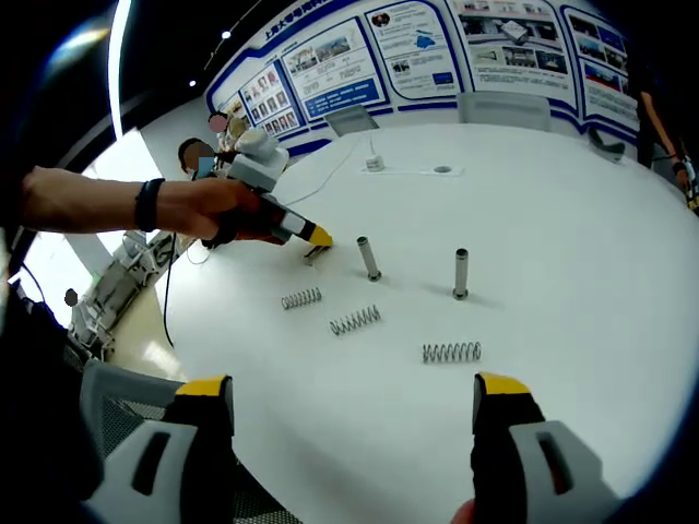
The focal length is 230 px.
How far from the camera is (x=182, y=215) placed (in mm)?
192

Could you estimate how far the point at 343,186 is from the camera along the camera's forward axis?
526 millimetres

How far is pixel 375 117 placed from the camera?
202.9 centimetres

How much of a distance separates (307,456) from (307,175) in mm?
743

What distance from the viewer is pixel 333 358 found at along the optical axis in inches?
8.48

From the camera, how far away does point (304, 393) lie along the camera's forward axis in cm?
19.4

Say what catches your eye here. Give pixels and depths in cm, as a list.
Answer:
- springs (355, 319): 24.2 cm

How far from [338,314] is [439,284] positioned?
0.387ft

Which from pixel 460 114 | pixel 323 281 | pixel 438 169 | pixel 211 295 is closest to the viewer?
pixel 323 281

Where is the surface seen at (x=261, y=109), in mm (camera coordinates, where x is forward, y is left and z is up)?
(2639, 1394, 2429)

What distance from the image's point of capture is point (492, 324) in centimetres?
18.5

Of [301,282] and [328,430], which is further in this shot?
[301,282]

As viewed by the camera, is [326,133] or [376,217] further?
[326,133]

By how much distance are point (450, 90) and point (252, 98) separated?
111.92 inches

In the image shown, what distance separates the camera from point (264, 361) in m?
0.23

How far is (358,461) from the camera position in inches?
5.34

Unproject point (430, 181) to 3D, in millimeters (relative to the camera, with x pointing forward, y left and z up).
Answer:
(418, -153, 178)

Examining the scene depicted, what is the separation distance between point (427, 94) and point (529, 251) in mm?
2117
